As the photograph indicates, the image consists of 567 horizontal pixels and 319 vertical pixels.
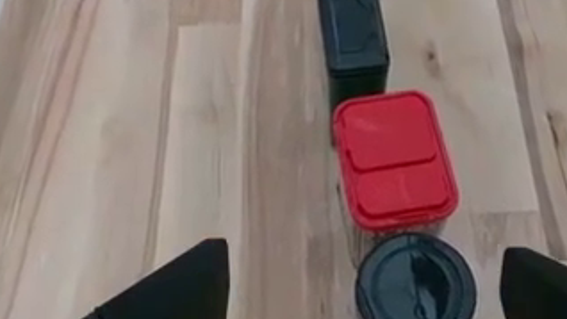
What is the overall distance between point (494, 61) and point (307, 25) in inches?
5.05

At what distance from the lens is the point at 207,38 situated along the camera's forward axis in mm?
405

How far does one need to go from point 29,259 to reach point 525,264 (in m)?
0.315

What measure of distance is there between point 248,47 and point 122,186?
0.126 m

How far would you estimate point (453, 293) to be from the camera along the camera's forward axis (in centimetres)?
20.6

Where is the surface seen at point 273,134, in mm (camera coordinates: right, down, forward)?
(-6, -16, 365)

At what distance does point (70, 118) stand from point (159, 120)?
0.197 ft

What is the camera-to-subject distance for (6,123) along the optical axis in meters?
0.389

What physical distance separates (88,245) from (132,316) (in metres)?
0.287

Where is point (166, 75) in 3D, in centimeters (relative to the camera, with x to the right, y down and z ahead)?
(-7.8, -5.6, 39.4)

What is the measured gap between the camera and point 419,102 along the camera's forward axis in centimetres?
27.0

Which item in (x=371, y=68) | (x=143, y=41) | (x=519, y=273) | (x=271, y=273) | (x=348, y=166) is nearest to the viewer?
(x=519, y=273)

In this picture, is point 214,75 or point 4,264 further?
point 214,75

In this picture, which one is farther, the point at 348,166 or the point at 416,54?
the point at 416,54

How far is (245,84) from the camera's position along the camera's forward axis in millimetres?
385

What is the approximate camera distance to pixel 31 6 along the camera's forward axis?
43.5 cm

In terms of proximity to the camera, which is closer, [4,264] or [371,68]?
[371,68]

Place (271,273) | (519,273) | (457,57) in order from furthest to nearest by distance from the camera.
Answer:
(457,57) > (271,273) > (519,273)

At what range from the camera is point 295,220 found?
33.8cm

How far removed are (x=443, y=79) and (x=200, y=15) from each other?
0.176m

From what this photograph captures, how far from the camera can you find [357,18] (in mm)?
296

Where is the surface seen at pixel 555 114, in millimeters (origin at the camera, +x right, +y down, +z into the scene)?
(169, -28, 350)

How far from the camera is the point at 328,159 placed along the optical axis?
35.3 centimetres
